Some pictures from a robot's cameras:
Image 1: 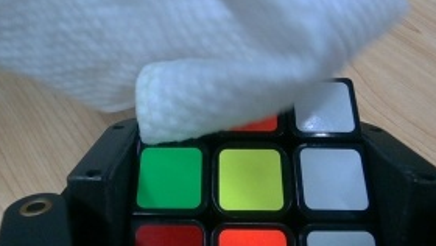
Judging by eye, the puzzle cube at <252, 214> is eight centimetres from the camera.
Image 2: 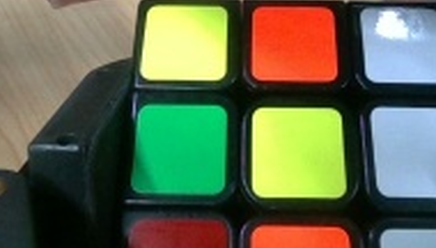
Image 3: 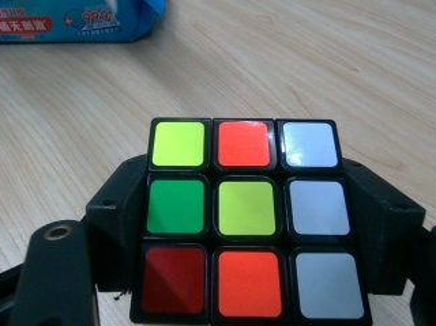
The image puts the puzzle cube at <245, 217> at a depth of eight centimetres.
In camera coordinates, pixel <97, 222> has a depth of seven centimetres.
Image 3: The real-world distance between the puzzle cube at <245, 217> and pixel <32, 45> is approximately twenty-eight centimetres.
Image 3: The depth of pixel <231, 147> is nine centimetres.
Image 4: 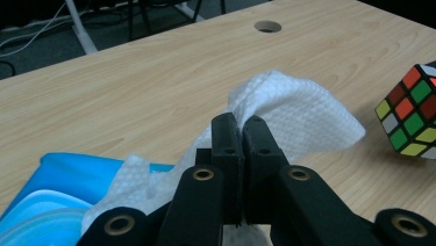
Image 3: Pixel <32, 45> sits twenty-six centimetres from the camera.
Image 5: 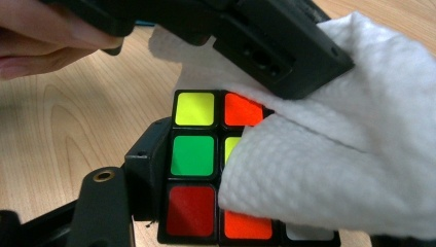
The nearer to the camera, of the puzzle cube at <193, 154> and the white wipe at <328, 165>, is the white wipe.
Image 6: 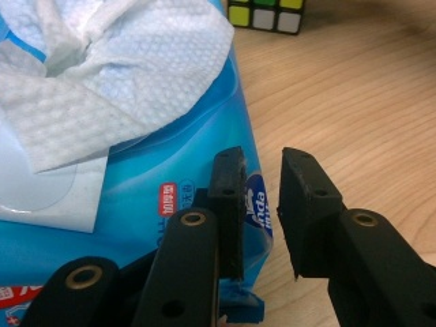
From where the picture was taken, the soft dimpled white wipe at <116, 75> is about fifteen centimetres away.
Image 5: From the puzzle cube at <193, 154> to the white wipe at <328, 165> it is five centimetres.
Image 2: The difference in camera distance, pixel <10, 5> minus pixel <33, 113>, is three centimetres.
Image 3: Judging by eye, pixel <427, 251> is six centimetres from the camera.
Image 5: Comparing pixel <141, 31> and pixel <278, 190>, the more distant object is pixel <141, 31>.
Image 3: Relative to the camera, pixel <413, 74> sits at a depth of twenty-four centimetres.
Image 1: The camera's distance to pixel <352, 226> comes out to eight centimetres.
